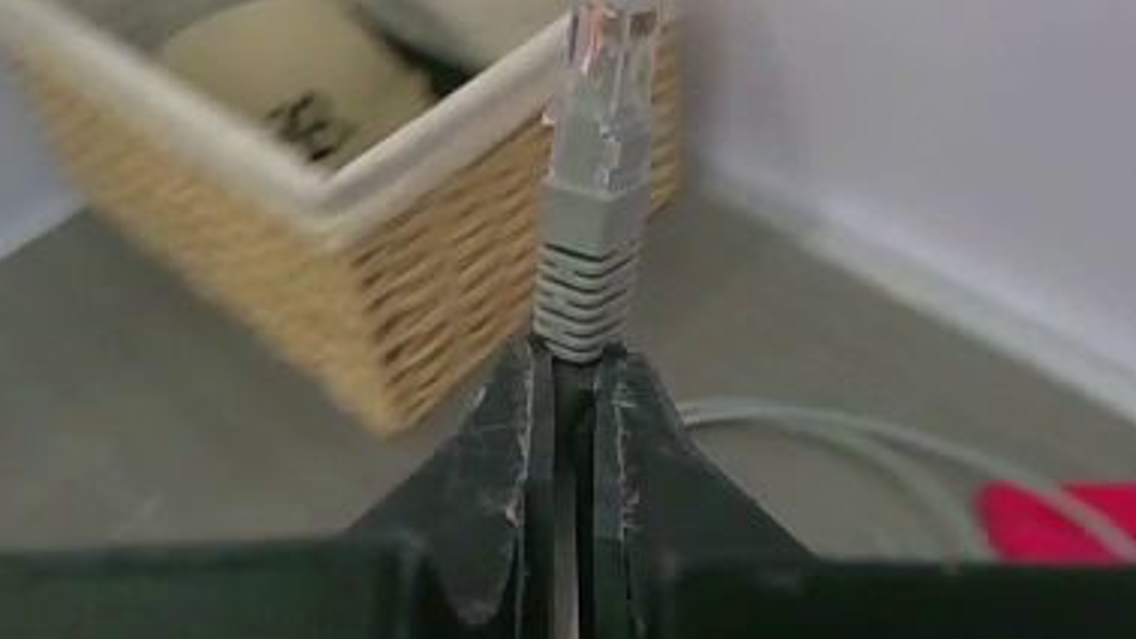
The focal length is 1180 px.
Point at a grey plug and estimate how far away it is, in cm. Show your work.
Pixel: (598, 155)
Endpoints: (549, 167), (648, 176)
Apparent size = √((648 − 549)² + (176 − 167)²) = 99 px
Actual size ≈ 1.1 cm
Distance from the camera = focal length × actual size / apparent size = 1180 × 1.1 / 99 = 13.1 cm
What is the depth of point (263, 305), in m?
0.652
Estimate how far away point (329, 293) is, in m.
0.572
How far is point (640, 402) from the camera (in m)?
0.121
